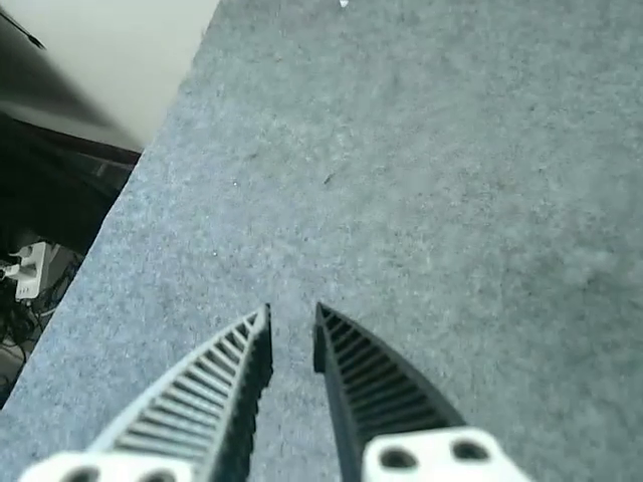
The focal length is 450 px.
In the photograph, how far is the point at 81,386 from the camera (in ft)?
1.139

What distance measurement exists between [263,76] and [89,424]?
11.76 inches

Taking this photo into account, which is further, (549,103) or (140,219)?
(140,219)

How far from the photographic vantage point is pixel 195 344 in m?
0.330

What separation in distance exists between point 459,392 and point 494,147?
0.528 feet

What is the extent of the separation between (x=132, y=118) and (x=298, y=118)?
1065 mm

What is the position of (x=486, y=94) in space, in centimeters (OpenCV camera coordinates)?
(11.6, -10.4, 31.7)

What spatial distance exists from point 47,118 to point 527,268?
1.625 m

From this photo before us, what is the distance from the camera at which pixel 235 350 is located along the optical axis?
10.9 centimetres

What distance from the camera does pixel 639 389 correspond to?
25.0 centimetres

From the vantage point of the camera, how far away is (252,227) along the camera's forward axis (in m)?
0.339

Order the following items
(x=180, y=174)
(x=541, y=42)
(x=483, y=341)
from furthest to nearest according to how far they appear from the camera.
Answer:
1. (x=180, y=174)
2. (x=541, y=42)
3. (x=483, y=341)

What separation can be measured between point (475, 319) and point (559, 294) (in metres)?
0.050

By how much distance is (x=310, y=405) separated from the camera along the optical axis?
11.68 inches

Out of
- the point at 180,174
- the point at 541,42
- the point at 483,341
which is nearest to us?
the point at 483,341

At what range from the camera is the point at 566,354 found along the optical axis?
0.263 metres

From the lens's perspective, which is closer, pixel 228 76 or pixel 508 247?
pixel 508 247

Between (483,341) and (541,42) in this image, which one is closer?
(483,341)

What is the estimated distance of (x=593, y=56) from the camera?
0.306 m

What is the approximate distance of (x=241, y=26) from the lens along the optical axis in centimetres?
38.9

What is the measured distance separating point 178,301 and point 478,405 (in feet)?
0.721

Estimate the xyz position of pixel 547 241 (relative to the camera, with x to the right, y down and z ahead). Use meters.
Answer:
(0.140, -0.002, 0.281)

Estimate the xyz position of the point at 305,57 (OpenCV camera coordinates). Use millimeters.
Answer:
(-12, -150, 363)
